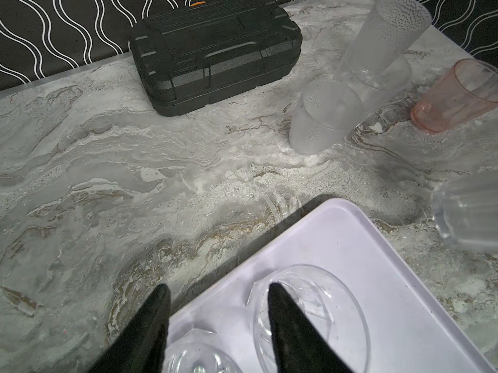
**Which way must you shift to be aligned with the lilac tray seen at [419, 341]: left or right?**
right

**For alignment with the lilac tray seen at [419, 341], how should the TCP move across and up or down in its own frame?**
right 212 mm, down 161 mm

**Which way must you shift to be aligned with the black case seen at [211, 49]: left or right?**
left

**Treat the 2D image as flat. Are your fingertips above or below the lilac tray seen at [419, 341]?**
above

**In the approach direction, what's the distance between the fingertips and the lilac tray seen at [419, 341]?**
62 mm

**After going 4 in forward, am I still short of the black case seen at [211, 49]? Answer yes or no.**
yes

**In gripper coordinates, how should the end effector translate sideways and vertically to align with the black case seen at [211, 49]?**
left 12 mm, up 103 mm

